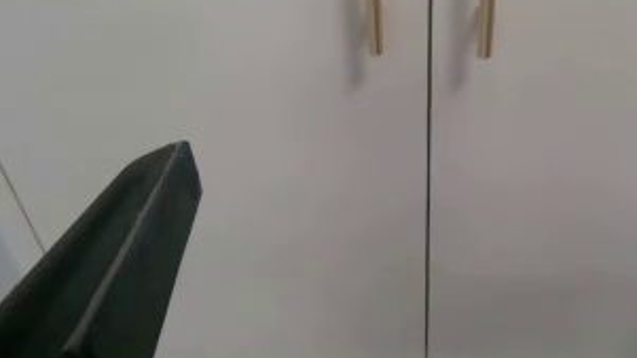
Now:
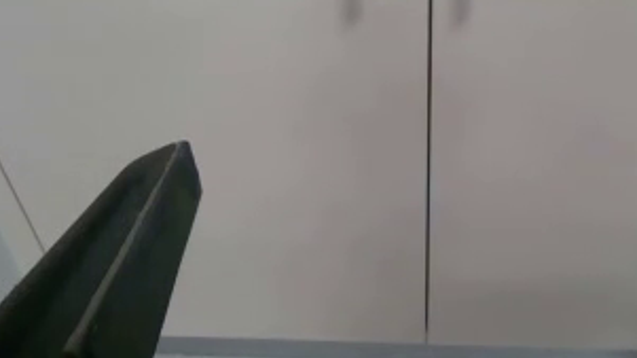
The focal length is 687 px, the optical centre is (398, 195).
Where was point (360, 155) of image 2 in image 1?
[364, 203]
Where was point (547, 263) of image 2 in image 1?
[540, 300]
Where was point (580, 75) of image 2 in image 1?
[571, 132]
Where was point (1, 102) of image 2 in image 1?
[25, 155]
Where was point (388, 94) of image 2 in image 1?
[390, 148]
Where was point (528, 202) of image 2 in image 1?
[522, 245]
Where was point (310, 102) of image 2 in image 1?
[316, 156]
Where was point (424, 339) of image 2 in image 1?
out of view
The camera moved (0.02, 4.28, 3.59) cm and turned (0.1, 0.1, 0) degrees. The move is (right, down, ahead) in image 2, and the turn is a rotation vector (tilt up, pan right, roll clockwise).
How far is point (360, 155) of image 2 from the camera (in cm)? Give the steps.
Same point in image 1: (364, 203)
Lens distortion: small
Corrected for the turn = (364, 203) rotated by (-0.1, -0.1, 0) degrees = (363, 204)
Disparity in y = 204 - 155 = 49 px
Pixels from centre = 204 - 195 = 9 px
Depth = (focal length * move down - pixels from centre * move ahead) / disparity = (687 * 4.28 - 9 * 3.59) / 49 = (2940.36 - 32.31) / 49 = 2908.05 / 49 = 59.3 cm
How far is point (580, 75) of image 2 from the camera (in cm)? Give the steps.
Same point in image 1: (571, 132)
Lens distortion: small
Corrected for the turn = (571, 132) rotated by (-0.1, -0.1, 0) degrees = (570, 133)
Disparity in y = 133 - 75 = 58 px
Pixels from centre = 133 - 195 = -62 px
Depth = (focal length * move down - pixels from centre * move ahead) / disparity = (687 * 4.28 - (-62) * 3.59) / 58 = (2940.36 - (-222.58)) / 58 = 3162.94 / 58 = 54.5 cm
